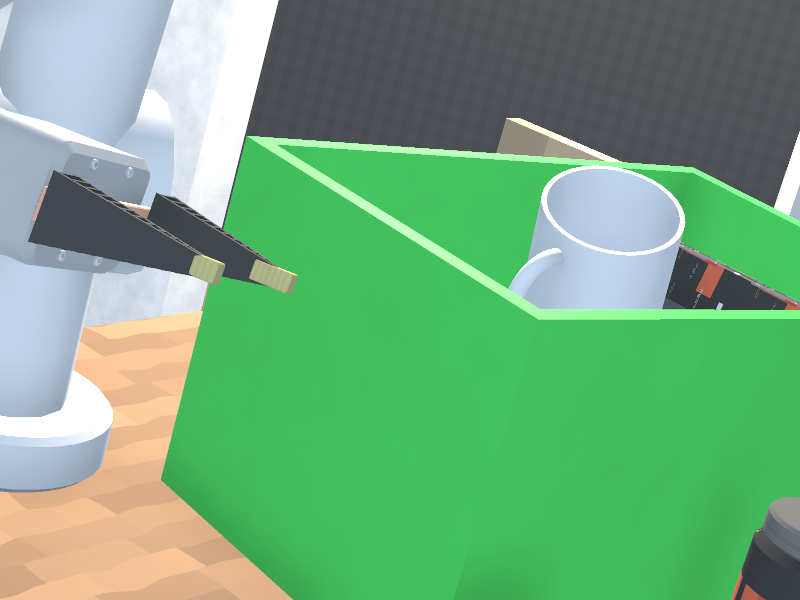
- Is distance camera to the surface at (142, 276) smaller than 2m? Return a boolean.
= false
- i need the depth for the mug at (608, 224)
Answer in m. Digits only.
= 1.207
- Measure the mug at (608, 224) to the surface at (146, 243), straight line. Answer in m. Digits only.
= 0.462
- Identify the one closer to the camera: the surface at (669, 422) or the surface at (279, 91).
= surface at (669, 422)
